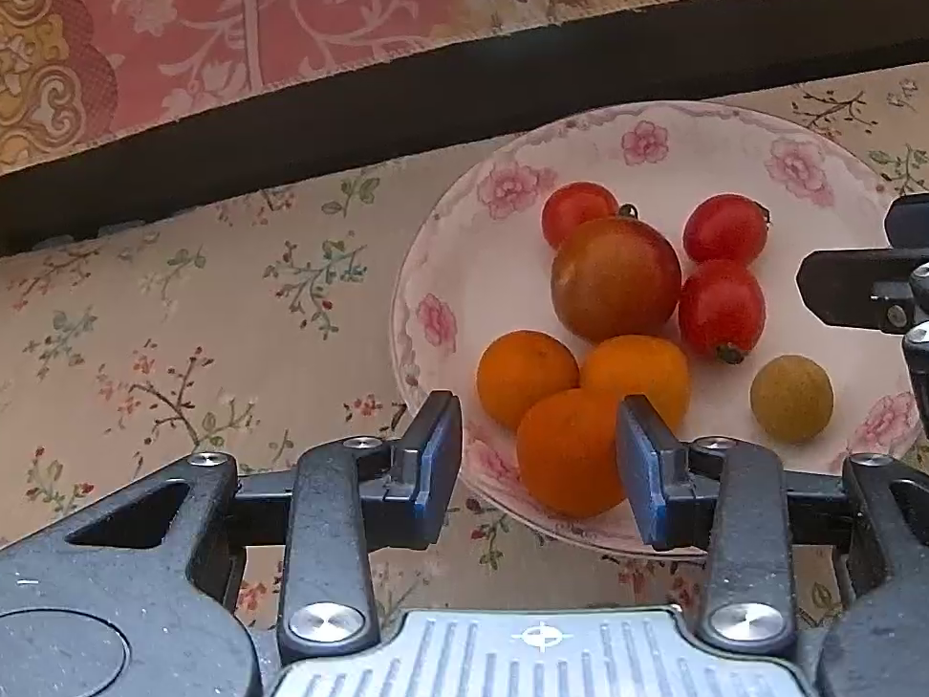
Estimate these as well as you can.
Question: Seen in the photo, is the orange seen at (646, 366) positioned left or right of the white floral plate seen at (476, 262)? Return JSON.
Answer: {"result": "right"}

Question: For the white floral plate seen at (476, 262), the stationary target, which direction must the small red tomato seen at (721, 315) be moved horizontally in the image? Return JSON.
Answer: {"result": "left"}

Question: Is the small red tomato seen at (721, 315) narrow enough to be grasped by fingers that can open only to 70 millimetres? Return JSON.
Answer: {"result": true}

